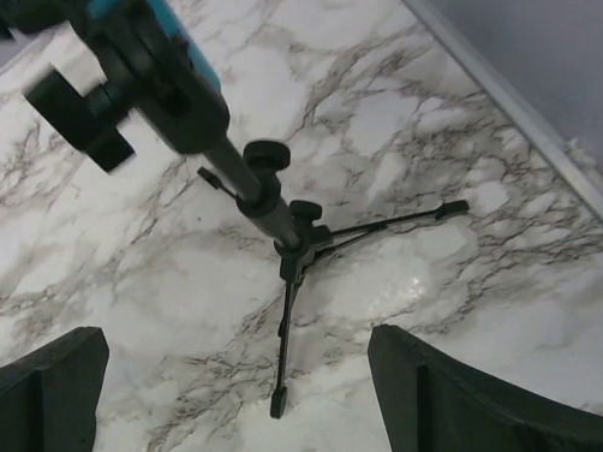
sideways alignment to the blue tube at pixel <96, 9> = 3 cm to the left
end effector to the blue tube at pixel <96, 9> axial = 4 cm
